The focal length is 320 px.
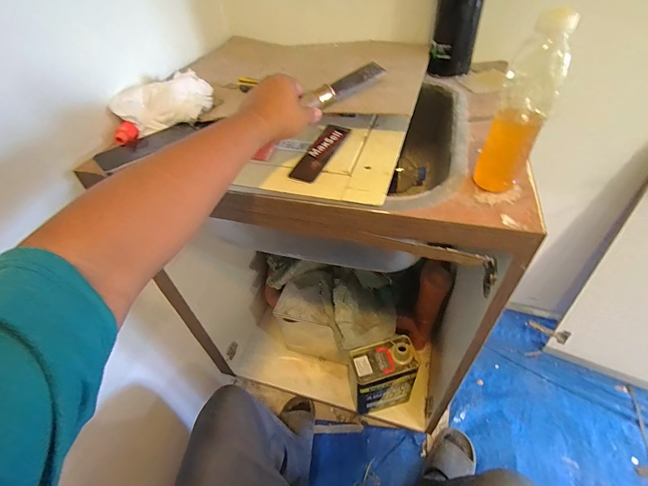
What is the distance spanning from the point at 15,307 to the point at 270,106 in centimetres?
30.9

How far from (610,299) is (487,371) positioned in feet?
1.406

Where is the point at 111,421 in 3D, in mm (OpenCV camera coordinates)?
(-465, 390, 693)

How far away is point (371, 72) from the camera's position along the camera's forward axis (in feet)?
1.752

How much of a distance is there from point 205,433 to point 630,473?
1.118 m

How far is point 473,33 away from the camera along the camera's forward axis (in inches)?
24.42

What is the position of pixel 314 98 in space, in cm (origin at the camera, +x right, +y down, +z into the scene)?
(-1.5, -21.8, 48.0)

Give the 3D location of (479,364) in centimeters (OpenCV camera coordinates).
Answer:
(54.6, 42.6, 111.4)

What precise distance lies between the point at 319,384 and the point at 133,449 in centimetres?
50.4

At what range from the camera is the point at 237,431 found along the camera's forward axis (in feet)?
1.779

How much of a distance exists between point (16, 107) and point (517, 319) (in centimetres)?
143.3

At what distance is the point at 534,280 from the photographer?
1103mm

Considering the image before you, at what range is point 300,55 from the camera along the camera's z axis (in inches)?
29.41

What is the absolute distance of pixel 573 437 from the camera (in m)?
0.927

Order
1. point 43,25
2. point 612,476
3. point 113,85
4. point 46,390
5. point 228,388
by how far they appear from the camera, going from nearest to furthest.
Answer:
point 46,390, point 43,25, point 113,85, point 228,388, point 612,476

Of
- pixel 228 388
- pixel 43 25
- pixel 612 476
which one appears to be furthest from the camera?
pixel 612 476

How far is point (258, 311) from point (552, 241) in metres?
0.973

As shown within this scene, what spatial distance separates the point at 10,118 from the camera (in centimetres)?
35.9

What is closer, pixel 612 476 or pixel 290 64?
pixel 290 64

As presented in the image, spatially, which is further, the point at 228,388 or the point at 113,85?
the point at 228,388

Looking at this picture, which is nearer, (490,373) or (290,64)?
(290,64)

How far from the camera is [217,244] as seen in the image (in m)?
0.876

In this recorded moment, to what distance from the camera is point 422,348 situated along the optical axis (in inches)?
40.02
